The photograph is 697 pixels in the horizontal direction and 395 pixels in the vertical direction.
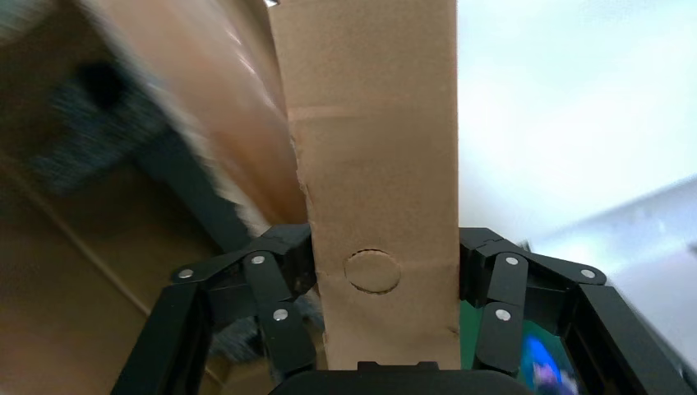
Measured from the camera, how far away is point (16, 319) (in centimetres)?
34.0

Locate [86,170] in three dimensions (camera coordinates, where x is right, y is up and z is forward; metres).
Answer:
(-0.291, 0.035, 0.393)

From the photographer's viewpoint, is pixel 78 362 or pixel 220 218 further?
pixel 220 218

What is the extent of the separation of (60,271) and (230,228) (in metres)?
0.20

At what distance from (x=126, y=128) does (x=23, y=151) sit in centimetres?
11.7

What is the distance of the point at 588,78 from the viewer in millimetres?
295

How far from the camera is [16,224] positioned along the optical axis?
0.37 m

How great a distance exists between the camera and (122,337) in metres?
0.42

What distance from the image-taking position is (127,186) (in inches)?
18.52

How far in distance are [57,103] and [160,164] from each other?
0.446 ft

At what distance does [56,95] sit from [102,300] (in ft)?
0.77

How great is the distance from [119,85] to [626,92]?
0.47 meters

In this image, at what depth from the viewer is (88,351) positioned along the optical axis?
1.259 feet

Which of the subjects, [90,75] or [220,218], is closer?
[90,75]

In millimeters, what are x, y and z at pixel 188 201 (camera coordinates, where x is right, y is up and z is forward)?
(-233, 1, 517)

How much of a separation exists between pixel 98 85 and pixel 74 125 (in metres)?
0.05

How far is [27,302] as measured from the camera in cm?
35.5

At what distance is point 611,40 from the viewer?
0.933 feet

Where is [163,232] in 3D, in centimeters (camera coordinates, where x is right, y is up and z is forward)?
(-25.9, -4.3, 49.8)

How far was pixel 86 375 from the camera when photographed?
14.58 inches
